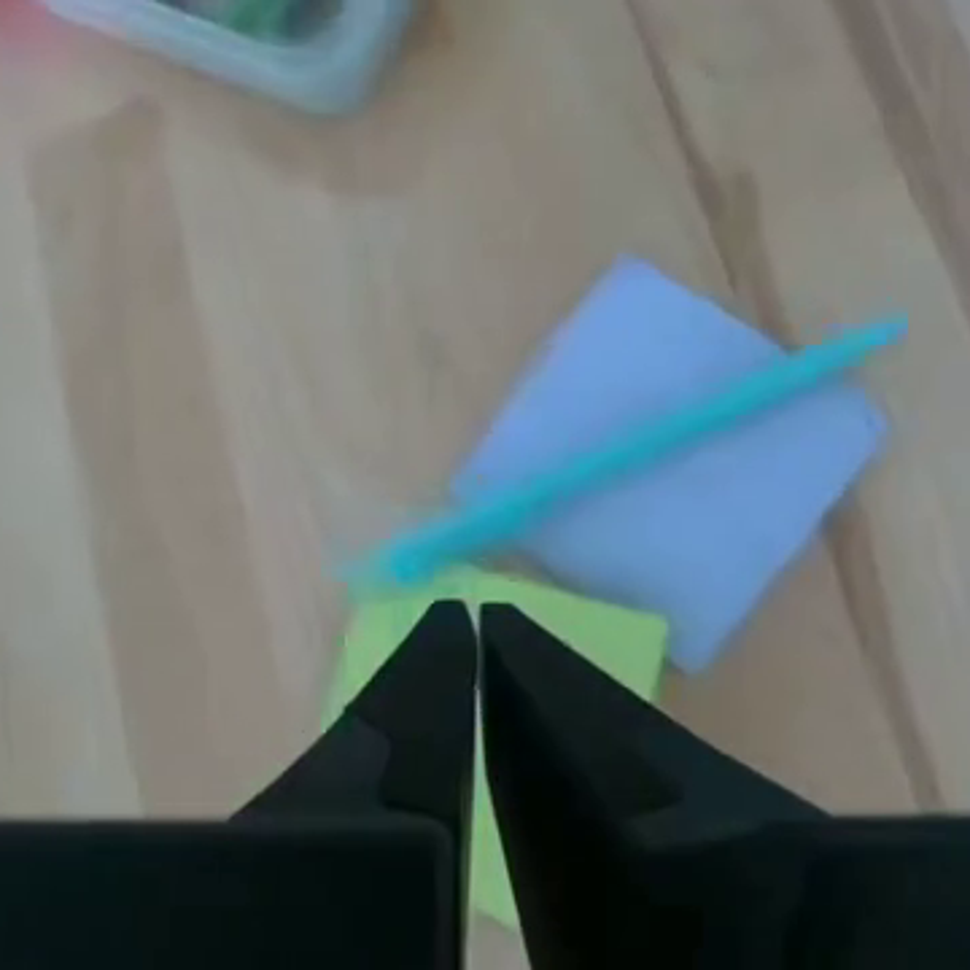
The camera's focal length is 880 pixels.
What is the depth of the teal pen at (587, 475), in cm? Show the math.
True size ≈ 14.7 cm
Edge pixels: (356, 583), (903, 330)
Apparent size = √((903 − 356)² + (583 − 330)²) = 603 px
Distance from the camera = focal length × true size ÷ apparent size = 880 × 14.7 ÷ 603 = 21.5 cm
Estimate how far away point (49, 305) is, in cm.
26.6
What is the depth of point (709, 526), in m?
0.20
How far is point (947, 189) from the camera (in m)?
0.21
